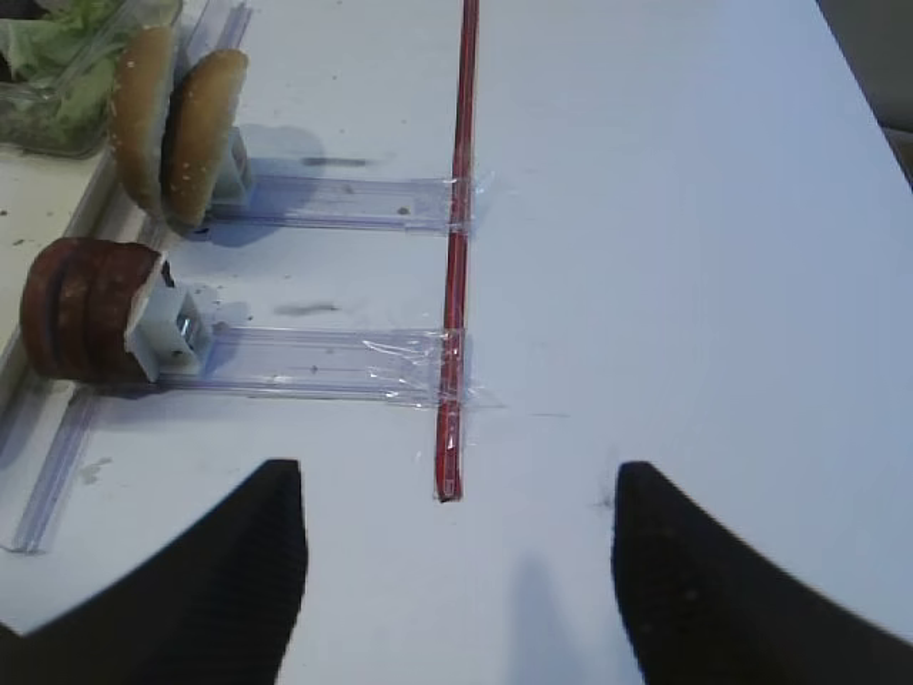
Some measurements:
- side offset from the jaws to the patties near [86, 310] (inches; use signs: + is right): -5
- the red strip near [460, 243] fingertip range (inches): 9
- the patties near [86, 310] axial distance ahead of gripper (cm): 13
